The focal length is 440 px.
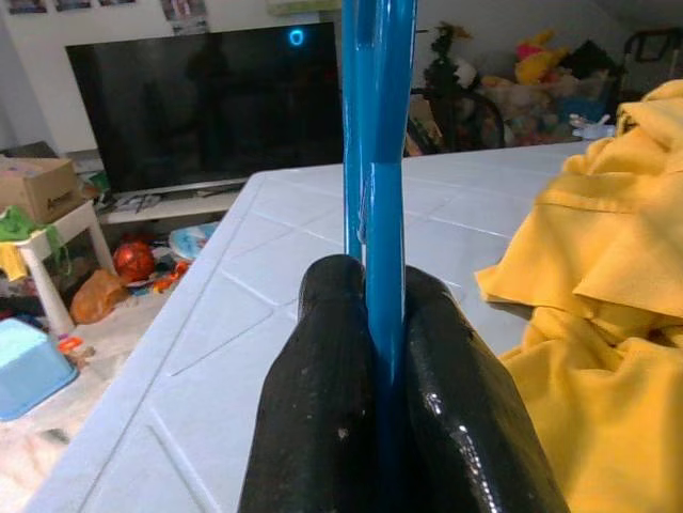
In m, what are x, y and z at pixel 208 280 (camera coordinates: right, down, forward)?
(-0.121, 0.022, 0.378)

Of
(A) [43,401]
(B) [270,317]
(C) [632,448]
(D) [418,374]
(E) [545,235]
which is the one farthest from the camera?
(A) [43,401]

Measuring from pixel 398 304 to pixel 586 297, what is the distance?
0.670ft

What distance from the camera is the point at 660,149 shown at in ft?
0.81

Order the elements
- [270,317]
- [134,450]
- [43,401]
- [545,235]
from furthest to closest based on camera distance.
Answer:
[43,401] > [270,317] > [545,235] > [134,450]

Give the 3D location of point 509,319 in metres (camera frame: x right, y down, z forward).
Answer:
(0.107, 0.042, 0.288)

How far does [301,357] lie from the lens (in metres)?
0.06

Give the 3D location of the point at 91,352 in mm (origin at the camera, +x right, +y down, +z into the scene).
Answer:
(-914, 346, 1544)

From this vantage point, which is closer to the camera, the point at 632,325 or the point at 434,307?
the point at 434,307

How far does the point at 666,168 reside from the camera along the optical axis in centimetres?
23.1

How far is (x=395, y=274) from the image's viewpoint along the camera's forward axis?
0.07 meters

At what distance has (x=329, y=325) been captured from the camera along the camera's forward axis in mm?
68

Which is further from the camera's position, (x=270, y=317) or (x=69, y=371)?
(x=69, y=371)

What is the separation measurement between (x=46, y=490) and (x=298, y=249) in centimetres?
27.0

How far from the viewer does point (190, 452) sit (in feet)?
0.69

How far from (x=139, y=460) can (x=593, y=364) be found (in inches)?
8.97

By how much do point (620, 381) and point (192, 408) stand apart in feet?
0.69

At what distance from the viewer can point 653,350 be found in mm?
196

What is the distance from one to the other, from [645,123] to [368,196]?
0.26m

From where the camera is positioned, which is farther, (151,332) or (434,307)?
(151,332)

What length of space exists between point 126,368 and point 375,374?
25.5 cm

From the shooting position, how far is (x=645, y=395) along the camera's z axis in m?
0.18

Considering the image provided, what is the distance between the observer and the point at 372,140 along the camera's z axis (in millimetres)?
77
